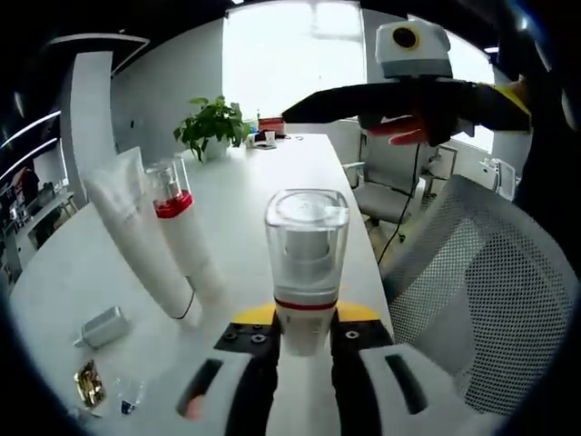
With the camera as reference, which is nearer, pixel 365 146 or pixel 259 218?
pixel 259 218

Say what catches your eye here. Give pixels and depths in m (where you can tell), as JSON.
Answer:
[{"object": "gold packet", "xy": [89, 383]}, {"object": "white pump bottle", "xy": [306, 263], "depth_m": 0.064}, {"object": "white tube", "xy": [136, 232], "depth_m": 0.109}, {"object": "potted plant", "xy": [213, 127], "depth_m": 0.752}, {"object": "mesh chair", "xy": [490, 272]}, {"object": "red band", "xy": [174, 205]}]

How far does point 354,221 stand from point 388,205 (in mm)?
953

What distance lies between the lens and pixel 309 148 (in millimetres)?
1019

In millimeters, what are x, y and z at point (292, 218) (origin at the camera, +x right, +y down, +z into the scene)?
(0, 0, 61)

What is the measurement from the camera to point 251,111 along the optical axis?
2117mm

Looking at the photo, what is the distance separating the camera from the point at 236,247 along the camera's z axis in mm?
298

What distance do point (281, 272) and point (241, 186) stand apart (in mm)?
501

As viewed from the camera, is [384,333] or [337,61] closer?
[384,333]

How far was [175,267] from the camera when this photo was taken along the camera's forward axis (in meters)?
0.154

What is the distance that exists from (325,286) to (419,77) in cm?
19.2

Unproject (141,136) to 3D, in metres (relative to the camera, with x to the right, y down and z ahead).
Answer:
(-2.493, -1.314, 2.165)

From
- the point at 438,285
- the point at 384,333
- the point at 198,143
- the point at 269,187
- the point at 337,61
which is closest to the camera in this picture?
the point at 384,333

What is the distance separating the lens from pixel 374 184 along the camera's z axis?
4.855 feet

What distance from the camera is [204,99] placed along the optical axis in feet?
2.571

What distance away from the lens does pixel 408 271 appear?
0.707 feet

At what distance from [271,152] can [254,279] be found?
82.4 cm

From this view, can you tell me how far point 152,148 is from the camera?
2276mm
